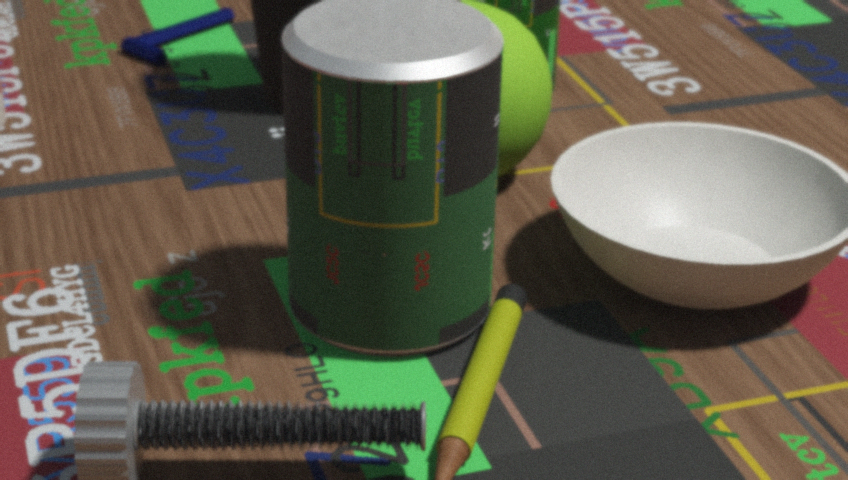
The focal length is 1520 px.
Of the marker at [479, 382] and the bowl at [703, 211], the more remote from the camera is the bowl.
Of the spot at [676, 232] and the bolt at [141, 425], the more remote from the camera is the spot at [676, 232].
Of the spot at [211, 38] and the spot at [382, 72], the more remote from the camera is the spot at [211, 38].
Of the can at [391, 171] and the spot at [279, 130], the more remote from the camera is the spot at [279, 130].
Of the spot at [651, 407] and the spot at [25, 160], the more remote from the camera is the spot at [25, 160].
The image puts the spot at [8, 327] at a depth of 54.1 centimeters.
